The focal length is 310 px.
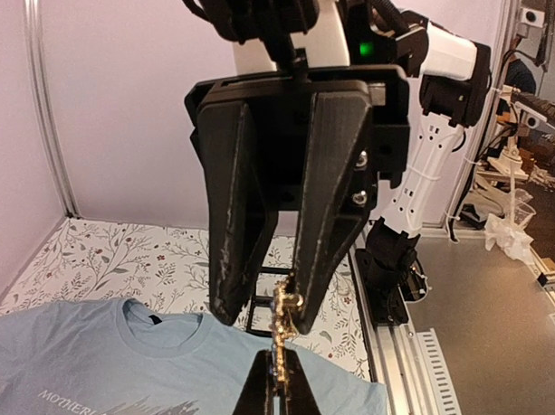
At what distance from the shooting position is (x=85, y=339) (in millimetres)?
410

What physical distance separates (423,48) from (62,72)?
0.712m

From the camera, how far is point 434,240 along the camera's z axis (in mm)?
692

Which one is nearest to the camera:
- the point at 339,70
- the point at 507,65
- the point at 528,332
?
the point at 339,70

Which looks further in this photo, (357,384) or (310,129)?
(357,384)

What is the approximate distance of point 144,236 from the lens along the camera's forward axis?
25.58 inches

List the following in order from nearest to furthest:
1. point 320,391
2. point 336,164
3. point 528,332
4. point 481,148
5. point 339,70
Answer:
point 336,164
point 339,70
point 320,391
point 528,332
point 481,148

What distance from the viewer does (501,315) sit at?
0.492 m

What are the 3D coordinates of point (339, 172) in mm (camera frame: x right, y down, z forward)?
(19, -11, 96)

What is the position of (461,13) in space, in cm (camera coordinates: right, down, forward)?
(37.5, -39.5, 46.6)

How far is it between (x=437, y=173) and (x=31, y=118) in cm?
83.8

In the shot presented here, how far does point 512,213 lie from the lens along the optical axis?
26.05 inches

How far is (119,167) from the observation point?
2.202ft

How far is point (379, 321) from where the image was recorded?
1.598 feet

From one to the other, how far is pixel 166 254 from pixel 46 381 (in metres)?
0.349

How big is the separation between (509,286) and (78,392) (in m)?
0.864

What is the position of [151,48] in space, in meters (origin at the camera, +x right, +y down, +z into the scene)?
(-0.251, -0.318, 0.526)

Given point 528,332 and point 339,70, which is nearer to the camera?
point 339,70

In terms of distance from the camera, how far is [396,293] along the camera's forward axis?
0.539m

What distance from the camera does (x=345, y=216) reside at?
130 millimetres

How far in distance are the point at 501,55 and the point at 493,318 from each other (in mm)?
549

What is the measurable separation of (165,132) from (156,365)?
0.465 meters

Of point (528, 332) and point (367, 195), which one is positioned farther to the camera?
point (528, 332)
